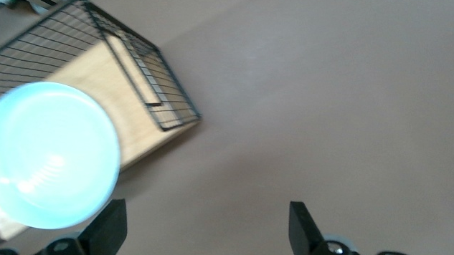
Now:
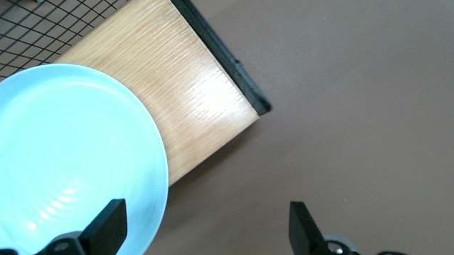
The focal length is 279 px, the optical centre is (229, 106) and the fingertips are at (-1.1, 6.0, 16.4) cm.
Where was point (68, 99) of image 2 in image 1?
[55, 104]
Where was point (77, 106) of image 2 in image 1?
[61, 109]
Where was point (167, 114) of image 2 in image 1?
[123, 119]
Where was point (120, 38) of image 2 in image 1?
[94, 66]
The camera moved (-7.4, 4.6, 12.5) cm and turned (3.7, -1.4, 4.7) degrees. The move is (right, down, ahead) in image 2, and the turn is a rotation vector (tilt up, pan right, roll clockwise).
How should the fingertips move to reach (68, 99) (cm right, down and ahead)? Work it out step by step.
In image 1: (55, 104)
Lens distortion: small
Without the rotation = (55, 104) rotated by (-3.7, 1.4, -4.7) degrees = (65, 136)
Shift in y = 136 - 99 = 37 px
Pixels from centre = 136 - 106 = 30 px
Depth = (focal length * move down - pixels from centre * move ahead) / shift = (279 * 4.6 - 30 * 12.5) / 37 = (1283.4 - 375) / 37 = 908.4 / 37 = 24.6 cm
Right of the camera ~ -14.4 cm
Down from the camera ~ -0.6 cm
Offset = (right, down, depth) - fingertips = (-14.4, -0.6, 24.6) - (-1.1, 6.0, 16.4) = (-13.3, -6.6, 8.2) cm
Between the fingers? no
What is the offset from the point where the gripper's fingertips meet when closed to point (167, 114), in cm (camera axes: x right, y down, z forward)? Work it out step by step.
In image 1: (123, 119)
Lens distortion: small
Without the rotation = (123, 119) rotated by (-3.7, 1.4, -4.7) degrees = (132, 145)
Shift in x = 132 - 167 = -35 px
Pixels from centre = 132 - 229 = -97 px
Depth = (focal length * move right - pixels from centre * move ahead) / shift = (279 * (-7.4) - (-97) * 12.5) / (-35) = (-2064.6 - (-1212.5)) / (-35) = -852.1 / (-35) = 24.3 cm
Right of the camera = (x - centre x) * depth / focal length = (167 - 229) * 24.3 / 279 = -5.4 cm
Down from the camera = (y - centre y) * depth / focal length = (114 - 106) * 24.3 / 279 = 0.7 cm
Offset = (right, down, depth) - fingertips = (-5.4, 0.7, 24.3) - (-1.1, 6.0, 16.4) = (-4.3, -5.3, 7.9) cm
Between the fingers? no
